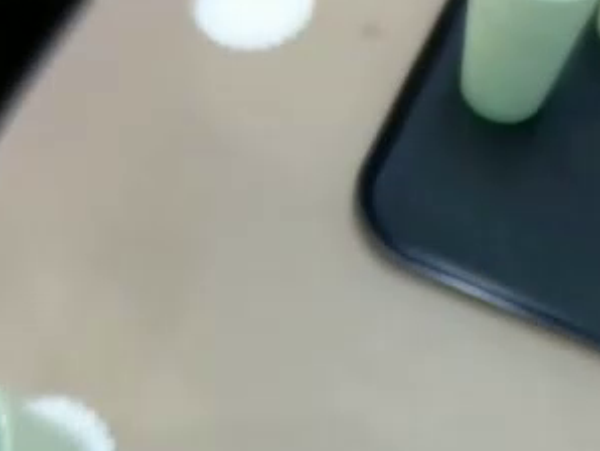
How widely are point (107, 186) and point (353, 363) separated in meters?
0.230

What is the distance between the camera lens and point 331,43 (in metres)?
0.586

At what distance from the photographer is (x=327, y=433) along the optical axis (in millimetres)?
462

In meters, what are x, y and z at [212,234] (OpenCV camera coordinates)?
(-0.063, 0.006, 0.525)

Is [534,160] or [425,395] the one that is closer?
[425,395]

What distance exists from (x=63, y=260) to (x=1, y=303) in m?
0.058

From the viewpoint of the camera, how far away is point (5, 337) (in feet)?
1.662

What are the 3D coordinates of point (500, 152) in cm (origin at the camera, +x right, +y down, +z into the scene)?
(14.9, -5.7, 53.4)

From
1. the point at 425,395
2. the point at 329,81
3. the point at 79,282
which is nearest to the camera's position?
the point at 425,395

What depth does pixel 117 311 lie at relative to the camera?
508 mm

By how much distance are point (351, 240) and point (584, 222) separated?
17.2 cm

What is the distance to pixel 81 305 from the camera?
0.512 m

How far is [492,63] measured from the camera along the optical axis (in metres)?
0.484

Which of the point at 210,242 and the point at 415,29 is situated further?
the point at 415,29

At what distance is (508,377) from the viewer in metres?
0.468

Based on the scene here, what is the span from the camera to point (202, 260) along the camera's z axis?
518 millimetres

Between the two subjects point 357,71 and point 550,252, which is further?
point 357,71

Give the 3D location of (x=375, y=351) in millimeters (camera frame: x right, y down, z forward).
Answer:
(50, 84, 483)

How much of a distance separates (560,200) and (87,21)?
42.4 cm

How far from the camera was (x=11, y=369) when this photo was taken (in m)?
0.496

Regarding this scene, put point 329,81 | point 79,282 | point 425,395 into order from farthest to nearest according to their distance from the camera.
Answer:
point 329,81 > point 79,282 > point 425,395

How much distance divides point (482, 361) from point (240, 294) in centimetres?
17.1

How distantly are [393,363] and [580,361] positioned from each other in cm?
13.0
